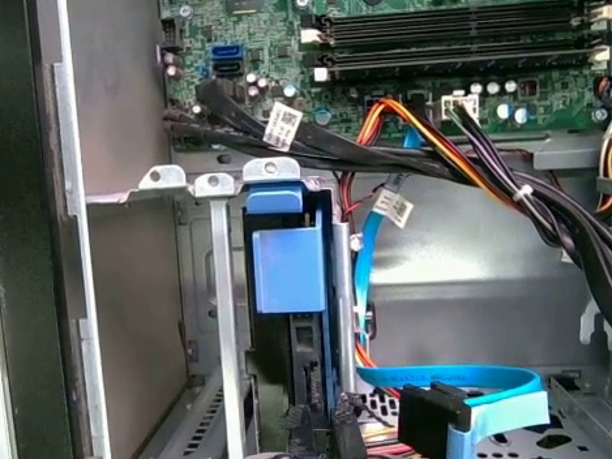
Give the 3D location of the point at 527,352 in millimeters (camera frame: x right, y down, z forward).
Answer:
(135, 75, 318)

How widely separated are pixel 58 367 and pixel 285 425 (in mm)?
73

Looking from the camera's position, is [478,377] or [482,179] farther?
[482,179]

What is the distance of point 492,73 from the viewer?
0.279 m

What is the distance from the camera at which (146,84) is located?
271 mm

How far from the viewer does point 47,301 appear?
14.8 cm

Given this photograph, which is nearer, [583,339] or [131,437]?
[131,437]

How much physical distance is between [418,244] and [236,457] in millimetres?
184

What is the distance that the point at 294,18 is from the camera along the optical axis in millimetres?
287

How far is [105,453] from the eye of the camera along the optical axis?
0.160m

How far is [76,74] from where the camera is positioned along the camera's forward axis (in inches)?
7.91

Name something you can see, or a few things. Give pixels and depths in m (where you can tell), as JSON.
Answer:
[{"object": "disk", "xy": [289, 299], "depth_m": 0.160}, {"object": "drive cage", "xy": [213, 299]}]

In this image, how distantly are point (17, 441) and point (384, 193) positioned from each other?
18.3 centimetres

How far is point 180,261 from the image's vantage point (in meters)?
0.319

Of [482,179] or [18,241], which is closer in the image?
[18,241]

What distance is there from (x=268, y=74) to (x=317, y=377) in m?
0.183

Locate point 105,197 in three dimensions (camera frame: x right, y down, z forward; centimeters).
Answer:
(-6.5, -1.0, 16.4)

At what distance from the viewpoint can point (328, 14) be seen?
0.910ft
